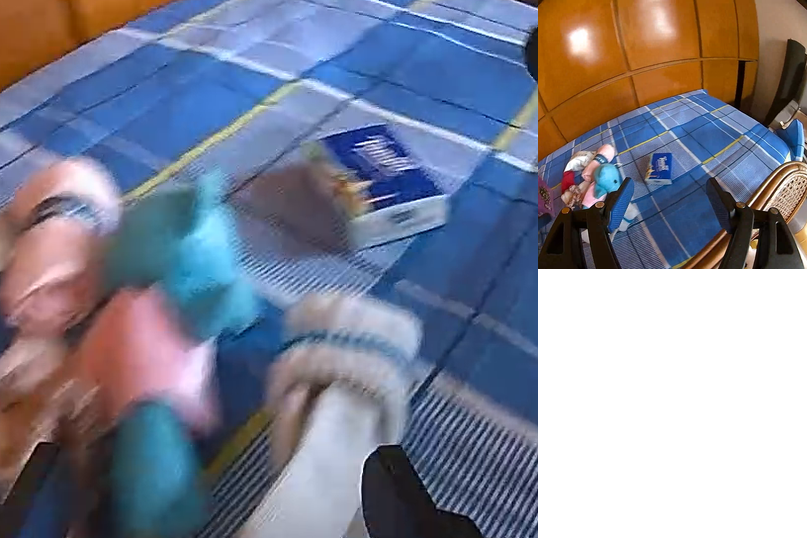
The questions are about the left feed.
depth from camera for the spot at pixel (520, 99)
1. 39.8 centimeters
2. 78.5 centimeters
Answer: 1
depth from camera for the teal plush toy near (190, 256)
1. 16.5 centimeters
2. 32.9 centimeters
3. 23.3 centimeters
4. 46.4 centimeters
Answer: 3
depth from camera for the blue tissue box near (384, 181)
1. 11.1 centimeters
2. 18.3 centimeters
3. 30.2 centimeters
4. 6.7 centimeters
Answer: 3
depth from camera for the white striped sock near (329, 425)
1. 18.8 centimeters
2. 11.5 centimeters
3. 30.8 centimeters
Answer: 1
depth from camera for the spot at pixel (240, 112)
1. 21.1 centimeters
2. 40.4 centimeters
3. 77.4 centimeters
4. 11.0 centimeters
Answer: 2
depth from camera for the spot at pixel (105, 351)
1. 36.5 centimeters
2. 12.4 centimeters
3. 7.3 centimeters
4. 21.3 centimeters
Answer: 4
